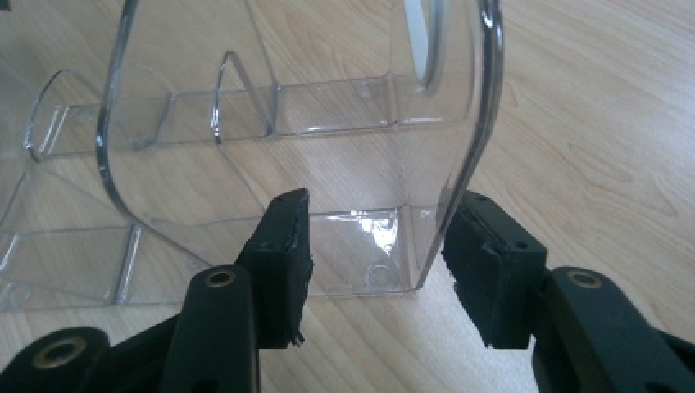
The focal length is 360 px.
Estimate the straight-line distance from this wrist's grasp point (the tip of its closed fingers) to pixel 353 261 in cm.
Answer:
8.1

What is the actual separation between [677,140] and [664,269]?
81mm

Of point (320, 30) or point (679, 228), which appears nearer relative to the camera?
point (679, 228)

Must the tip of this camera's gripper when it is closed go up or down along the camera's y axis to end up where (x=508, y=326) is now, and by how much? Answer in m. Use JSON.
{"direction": "down", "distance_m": 0.021}

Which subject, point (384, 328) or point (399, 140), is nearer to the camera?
point (384, 328)

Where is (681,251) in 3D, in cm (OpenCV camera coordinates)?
(16.5, 2.7, 17.5)

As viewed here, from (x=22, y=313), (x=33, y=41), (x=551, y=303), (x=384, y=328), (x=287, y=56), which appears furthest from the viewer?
(x=33, y=41)

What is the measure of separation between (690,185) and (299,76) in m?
0.238

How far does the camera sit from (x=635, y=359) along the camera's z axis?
0.049m

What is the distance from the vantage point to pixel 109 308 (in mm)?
189

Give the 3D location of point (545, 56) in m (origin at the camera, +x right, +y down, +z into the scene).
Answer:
(0.132, -0.093, 0.236)

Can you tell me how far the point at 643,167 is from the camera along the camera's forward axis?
0.196 metres

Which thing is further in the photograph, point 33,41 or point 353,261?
point 33,41

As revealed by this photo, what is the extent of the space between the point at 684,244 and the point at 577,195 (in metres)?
0.052

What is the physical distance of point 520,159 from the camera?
0.672 feet

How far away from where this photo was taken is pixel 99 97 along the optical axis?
0.847ft

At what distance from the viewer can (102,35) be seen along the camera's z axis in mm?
289

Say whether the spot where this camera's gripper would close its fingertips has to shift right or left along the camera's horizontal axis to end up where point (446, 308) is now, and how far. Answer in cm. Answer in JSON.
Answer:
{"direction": "right", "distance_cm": 4.0}

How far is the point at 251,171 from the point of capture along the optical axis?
0.218m

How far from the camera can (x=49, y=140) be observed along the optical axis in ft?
0.804

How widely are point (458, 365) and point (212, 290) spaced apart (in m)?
0.137

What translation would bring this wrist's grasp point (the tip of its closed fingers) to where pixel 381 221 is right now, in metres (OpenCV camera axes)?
(0.010, 0.008, 0.084)

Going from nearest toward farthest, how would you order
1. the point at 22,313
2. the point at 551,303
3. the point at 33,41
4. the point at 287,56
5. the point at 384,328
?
1. the point at 551,303
2. the point at 384,328
3. the point at 22,313
4. the point at 287,56
5. the point at 33,41

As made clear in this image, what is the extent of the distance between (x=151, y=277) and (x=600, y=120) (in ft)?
0.901

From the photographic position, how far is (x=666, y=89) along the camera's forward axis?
21.7cm

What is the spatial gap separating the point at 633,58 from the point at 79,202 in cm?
36.5

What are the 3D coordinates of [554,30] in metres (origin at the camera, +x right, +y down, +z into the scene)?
(0.145, -0.115, 0.246)
